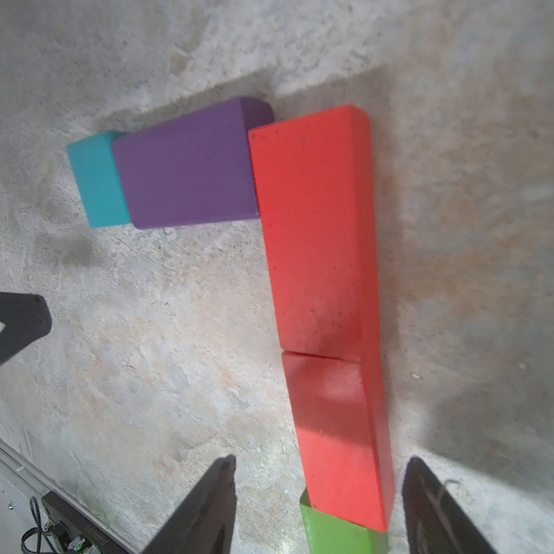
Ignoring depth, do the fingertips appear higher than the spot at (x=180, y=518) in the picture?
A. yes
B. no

A

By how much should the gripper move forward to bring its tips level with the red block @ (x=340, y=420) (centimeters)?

0.8 centimeters

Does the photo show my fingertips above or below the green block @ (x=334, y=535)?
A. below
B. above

B

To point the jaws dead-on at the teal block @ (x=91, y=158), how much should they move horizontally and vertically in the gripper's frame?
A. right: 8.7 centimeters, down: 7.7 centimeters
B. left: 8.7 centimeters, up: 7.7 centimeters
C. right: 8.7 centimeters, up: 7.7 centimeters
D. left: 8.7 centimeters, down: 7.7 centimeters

B

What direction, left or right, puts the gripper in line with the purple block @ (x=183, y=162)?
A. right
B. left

B

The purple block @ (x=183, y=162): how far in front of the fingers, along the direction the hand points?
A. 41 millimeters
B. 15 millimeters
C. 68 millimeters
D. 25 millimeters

A

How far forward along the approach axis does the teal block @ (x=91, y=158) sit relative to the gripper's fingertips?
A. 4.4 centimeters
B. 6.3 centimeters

B

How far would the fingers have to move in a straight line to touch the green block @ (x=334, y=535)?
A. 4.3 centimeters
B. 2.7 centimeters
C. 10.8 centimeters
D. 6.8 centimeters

A

